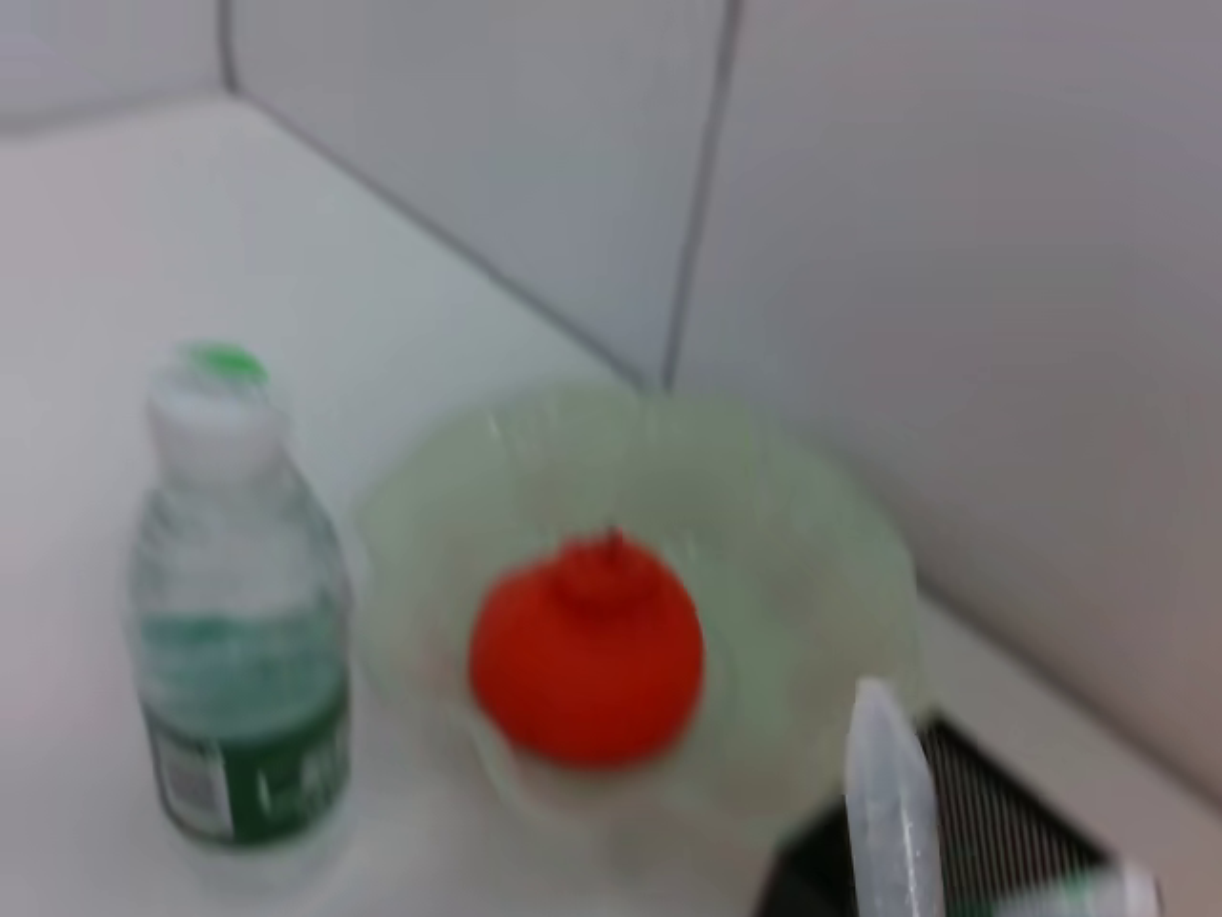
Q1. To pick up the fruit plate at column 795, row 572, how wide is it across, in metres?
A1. 0.202 metres.

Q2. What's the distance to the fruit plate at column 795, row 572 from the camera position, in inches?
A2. 18.9 inches.

